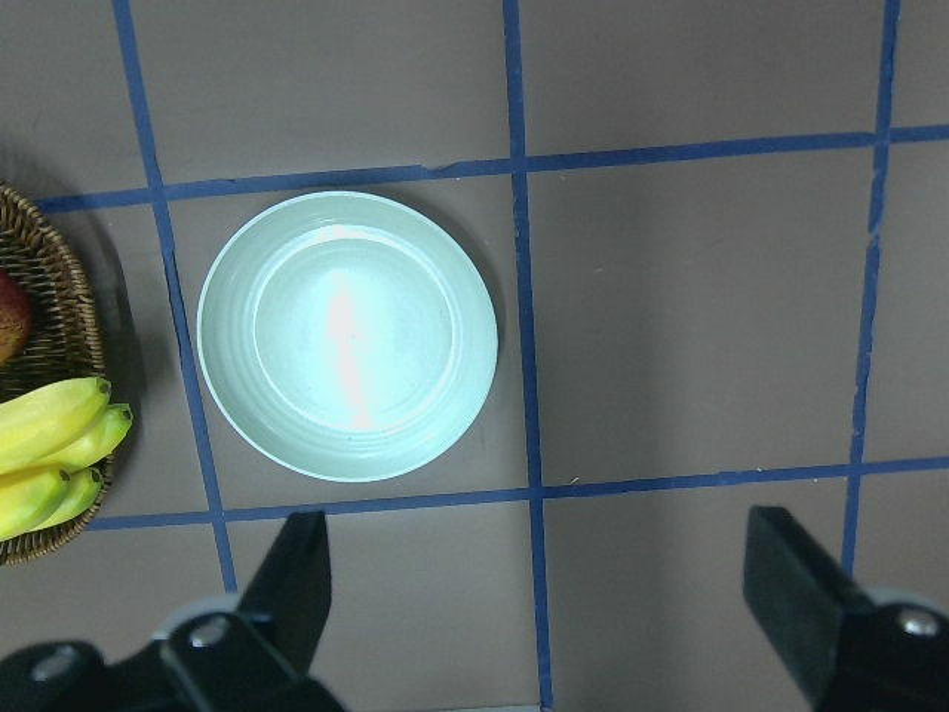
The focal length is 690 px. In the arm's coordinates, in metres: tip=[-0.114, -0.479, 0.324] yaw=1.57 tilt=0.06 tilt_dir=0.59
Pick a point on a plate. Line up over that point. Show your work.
Plate: at (347, 327)
Where the gripper would land: (498, 290)
Gap right in the picture ≈ -0.104 m
Gap up in the picture ≈ -0.021 m
Picture right, in the arm's axes = (cos(yaw), sin(yaw)) = (cos(1.57), sin(1.57)) = (0.001, 1.000)
Picture up, in the arm's axes = (-sin(yaw), cos(yaw)) = (-1.000, 0.001)
Move = gap right · picture right + gap up · picture up = -0.104 · (0.001, 1.000) + (-0.021) · (-1.000, 0.001) = (0.021, -0.104) m
Target = tip + move = (-0.114, -0.479) + (0.021, -0.104) = (-0.093, -0.583) m
Length of the move = √(0.021² + (-0.104)²) = 0.106 m
Lined up before moving (within 0.02 m)? 0.106 ≥ 0.02, so no
